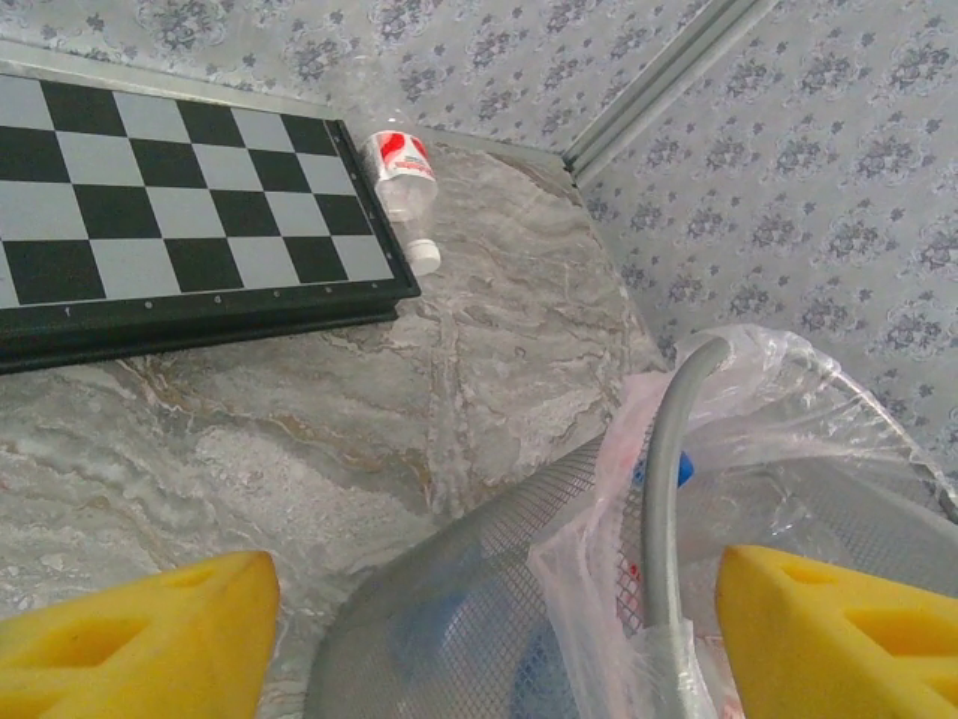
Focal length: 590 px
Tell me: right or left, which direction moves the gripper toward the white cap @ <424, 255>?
left
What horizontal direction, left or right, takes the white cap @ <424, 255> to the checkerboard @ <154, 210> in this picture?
left
